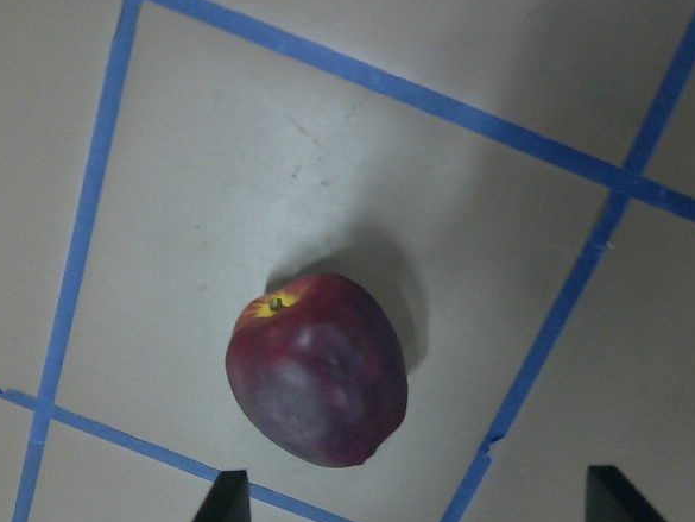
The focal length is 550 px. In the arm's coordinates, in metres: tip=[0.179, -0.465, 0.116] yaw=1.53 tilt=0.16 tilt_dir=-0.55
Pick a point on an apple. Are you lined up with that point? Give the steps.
Apple: pixel (314, 356)
Going straight down, the gripper lands at: (416, 332)
Error right in the image ≈ -0.041 m
Error up in the image ≈ 0.010 m (measured parallel to the ground, though from here the point appears below the landing spot)
Image right, in the arm's axes = (cos(yaw), sin(yaw)) = (cos(1.53), sin(1.53)) = (0.041, 0.999)
Image up, in the arm's axes = (-sin(yaw), cos(yaw)) = (-0.999, 0.041)
Move = error right · image right + error up · image up = -0.041 · (0.041, 0.999) + 0.010 · (-0.999, 0.041) = (-0.012, -0.041) m
Goal = tip + move = (0.179, -0.465) + (-0.012, -0.041) = (0.167, -0.506) m
Length of the move = √((-0.012)² + (-0.041)²) = 0.043 m
Lined up (within 0.02 m)? 0.043 ≥ 0.02, so no
